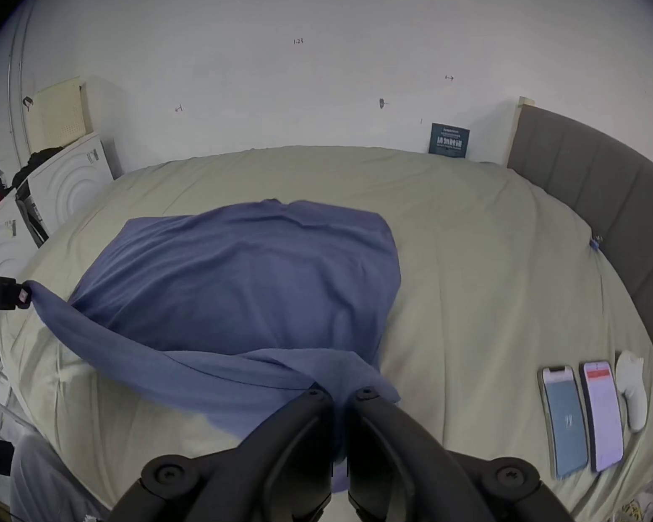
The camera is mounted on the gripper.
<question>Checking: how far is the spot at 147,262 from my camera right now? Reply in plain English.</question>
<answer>Maybe 36.6 cm.</answer>
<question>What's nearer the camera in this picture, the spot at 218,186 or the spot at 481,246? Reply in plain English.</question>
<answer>Closer: the spot at 481,246</answer>
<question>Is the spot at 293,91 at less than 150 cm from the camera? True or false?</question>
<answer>true</answer>
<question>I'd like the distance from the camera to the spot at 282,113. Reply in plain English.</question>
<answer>About 91.5 cm from the camera.</answer>
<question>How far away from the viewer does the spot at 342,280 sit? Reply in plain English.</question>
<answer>Around 30.0 cm.</answer>
